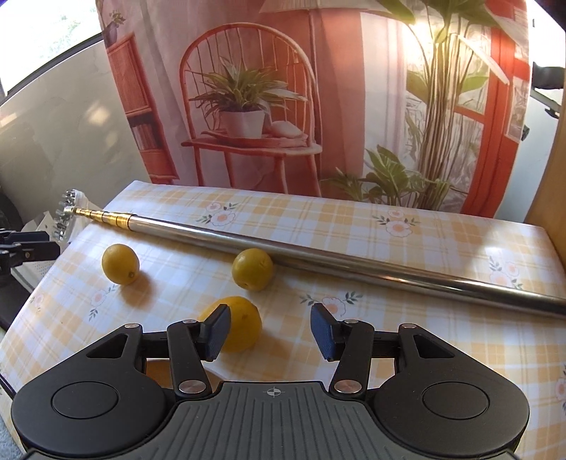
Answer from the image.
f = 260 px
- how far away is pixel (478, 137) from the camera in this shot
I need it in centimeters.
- around 41.1 centimetres
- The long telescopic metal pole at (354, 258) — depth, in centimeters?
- around 28.4 centimetres
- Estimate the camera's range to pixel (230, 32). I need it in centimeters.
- around 48.6 centimetres
